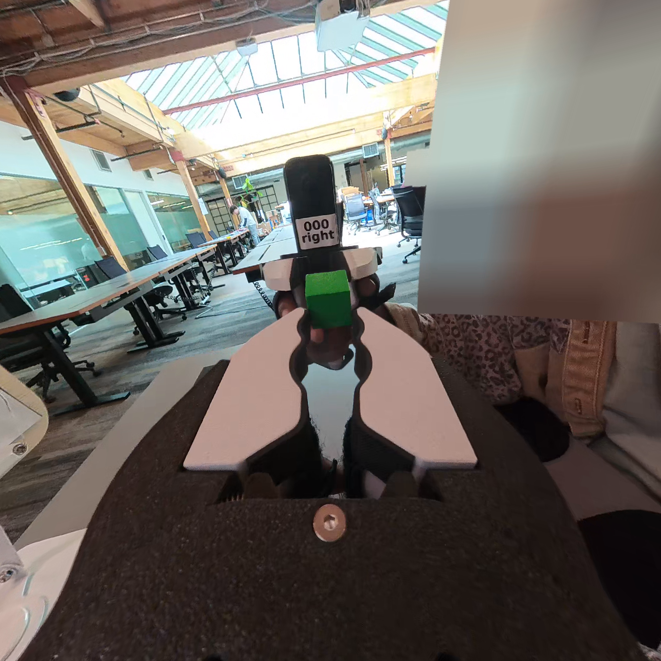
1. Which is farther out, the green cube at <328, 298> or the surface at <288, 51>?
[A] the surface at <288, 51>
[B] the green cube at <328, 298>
A
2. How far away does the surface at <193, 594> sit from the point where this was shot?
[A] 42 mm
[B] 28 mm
A
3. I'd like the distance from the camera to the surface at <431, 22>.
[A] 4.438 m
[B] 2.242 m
A
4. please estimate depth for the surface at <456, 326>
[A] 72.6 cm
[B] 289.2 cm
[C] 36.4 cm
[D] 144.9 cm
C
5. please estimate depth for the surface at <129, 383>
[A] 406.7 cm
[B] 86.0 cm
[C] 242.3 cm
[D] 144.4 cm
C
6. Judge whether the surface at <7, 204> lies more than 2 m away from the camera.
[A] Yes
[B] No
A
